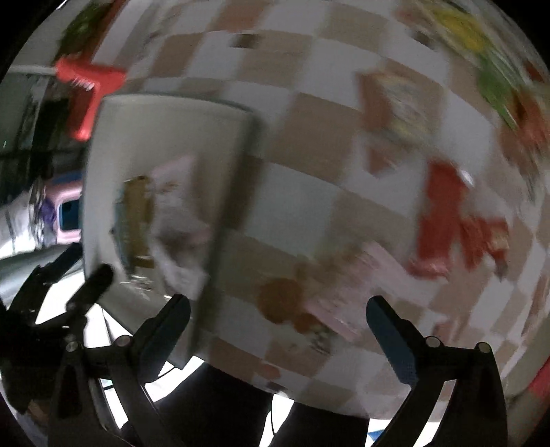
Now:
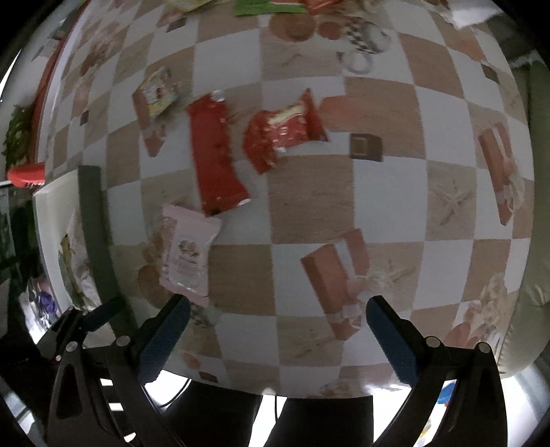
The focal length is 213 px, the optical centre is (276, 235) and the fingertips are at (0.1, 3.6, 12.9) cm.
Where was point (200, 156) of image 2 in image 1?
[436, 223]
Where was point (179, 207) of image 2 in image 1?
[387, 252]
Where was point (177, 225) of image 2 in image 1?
[378, 269]
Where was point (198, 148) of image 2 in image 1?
[436, 212]
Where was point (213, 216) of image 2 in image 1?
[413, 276]
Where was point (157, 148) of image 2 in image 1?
[379, 168]
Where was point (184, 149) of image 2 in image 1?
[410, 195]
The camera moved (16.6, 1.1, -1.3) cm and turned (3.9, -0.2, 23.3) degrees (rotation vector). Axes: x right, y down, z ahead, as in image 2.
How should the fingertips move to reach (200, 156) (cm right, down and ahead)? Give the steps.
Match in image 1: (436, 223)
Lens distortion: too large to triangulate
Depth ≈ 14.3 cm
Right of the camera ≈ -5.7 cm
Down from the camera ≈ -5.8 cm
Offset = (right, down, depth) − fingertips = (-5.7, -5.8, 14.3) − (0.1, 3.6, 12.9) = (-5.8, -9.4, 1.4) cm
Between the fingers? no
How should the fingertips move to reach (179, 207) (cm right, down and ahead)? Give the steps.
Match in image 1: (387, 252)
Lens distortion: too large to triangulate
Depth ≈ 16.1 cm
Right of the camera ≈ -8.0 cm
Down from the camera ≈ -2.3 cm
Offset = (right, down, depth) − fingertips = (-8.0, -2.3, 16.1) − (0.1, 3.6, 12.9) = (-8.1, -5.9, 3.2) cm
Between the fingers? no
